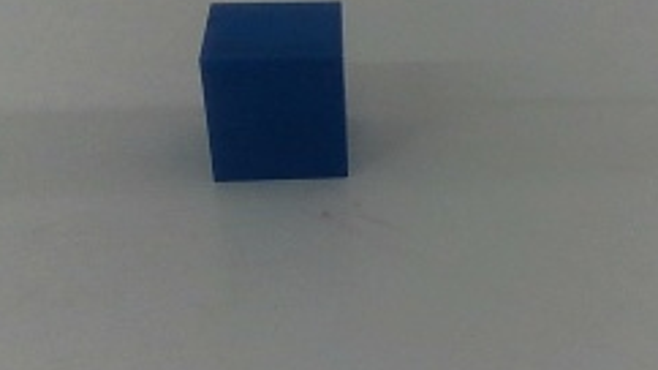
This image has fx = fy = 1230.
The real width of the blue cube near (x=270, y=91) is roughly 5.1 centimeters.
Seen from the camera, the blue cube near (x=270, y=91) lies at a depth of 44.9 centimeters.
